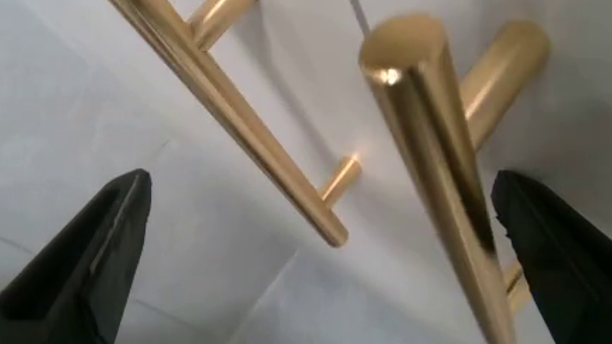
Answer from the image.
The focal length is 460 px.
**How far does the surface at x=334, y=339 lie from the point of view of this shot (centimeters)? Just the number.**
77.7

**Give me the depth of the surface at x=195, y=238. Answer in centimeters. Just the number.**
73.5

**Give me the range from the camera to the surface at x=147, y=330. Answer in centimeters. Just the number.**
73.8

